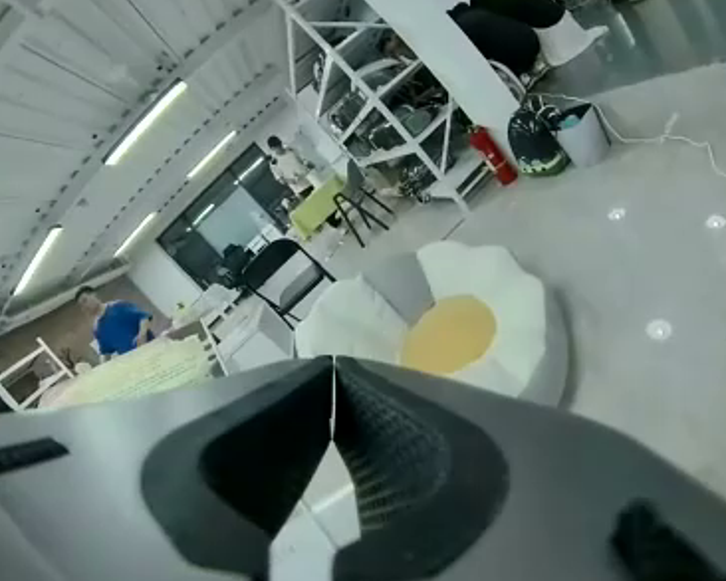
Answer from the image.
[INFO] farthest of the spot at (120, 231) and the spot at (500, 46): spot at (120, 231)
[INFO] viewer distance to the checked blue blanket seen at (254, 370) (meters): no checked blue blanket in this image
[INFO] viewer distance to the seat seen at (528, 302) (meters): 0.9
